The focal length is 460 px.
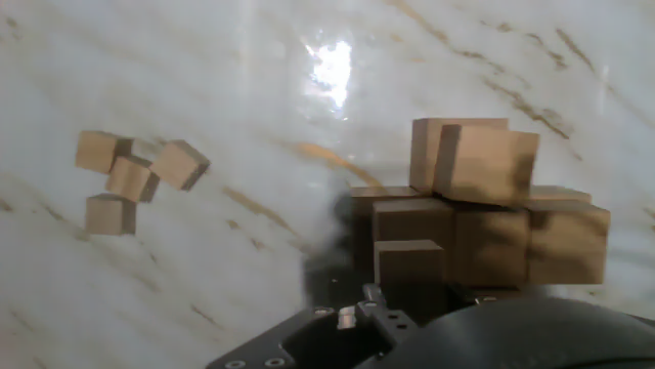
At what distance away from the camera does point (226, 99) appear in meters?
0.379

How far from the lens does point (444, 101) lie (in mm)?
383

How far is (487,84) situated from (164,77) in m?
0.264

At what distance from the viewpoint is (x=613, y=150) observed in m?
0.389

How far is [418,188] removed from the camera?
35.6 cm

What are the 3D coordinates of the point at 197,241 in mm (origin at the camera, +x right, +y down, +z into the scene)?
(-115, 46, 390)

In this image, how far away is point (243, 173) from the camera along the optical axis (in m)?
0.385

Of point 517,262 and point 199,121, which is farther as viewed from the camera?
point 199,121

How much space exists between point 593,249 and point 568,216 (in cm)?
2.7

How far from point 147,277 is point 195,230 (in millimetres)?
58

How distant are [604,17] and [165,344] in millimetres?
456

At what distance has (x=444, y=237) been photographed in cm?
28.4

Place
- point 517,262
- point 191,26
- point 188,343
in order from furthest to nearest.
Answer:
point 188,343, point 191,26, point 517,262

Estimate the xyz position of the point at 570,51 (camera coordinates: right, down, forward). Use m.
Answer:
(0.194, -0.110, 0.381)

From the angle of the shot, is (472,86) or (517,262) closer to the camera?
(517,262)

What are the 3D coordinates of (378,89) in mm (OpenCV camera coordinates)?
(36, -79, 380)

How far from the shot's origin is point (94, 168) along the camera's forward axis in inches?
13.99

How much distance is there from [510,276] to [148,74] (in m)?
0.309

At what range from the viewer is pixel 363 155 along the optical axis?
38.5 cm

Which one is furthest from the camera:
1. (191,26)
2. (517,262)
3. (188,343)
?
(188,343)

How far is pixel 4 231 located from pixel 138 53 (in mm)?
186

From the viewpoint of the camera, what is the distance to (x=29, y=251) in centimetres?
38.9
